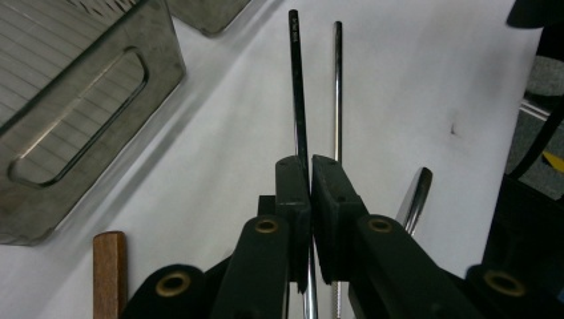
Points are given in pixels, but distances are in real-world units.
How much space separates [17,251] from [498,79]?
14.50 inches

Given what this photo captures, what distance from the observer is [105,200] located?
178 mm

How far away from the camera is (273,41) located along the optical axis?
235 mm

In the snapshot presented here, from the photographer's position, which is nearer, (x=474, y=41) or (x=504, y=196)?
(x=474, y=41)

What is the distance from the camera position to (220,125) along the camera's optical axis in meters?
0.204

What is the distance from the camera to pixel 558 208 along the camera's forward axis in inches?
13.39

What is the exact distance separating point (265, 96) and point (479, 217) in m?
0.176

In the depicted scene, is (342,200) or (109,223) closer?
(342,200)

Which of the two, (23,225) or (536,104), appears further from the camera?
(536,104)

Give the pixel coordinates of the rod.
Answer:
(297,85)

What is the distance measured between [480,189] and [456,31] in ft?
0.488

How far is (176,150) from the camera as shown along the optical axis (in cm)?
19.4

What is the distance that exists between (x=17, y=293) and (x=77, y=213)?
0.159 feet

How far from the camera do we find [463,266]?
18.8 centimetres

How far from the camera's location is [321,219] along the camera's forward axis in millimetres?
85

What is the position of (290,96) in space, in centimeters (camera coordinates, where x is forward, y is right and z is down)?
(21.8, 0.8, -4.8)

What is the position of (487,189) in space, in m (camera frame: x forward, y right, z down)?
(0.209, 0.152, 0.022)

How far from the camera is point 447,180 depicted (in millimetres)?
208
